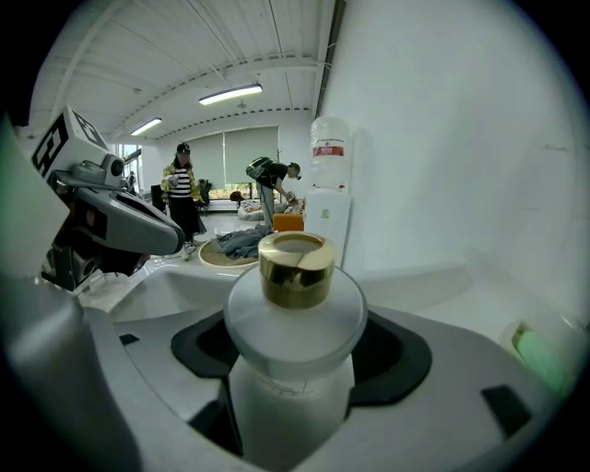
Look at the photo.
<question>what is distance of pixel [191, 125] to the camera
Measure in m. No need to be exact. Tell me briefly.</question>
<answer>Roughly 3.3 meters.</answer>
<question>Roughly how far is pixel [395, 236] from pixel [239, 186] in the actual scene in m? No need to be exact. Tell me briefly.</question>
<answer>It comes to 4.4 meters.</answer>
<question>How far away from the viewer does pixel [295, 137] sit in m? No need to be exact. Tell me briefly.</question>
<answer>3.4 meters or so.</answer>
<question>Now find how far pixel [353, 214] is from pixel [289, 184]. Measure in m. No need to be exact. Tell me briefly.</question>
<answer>approx 3.3 meters</answer>
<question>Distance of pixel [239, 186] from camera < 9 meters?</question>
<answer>yes</answer>
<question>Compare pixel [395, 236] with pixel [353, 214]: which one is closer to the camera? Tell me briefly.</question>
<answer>The closer one is pixel [395, 236].</answer>
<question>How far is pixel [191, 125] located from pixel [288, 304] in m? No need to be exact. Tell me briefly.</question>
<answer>approx 6.1 meters</answer>
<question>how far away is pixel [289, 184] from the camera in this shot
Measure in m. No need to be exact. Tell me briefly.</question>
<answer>The depth is 3.8 meters.</answer>
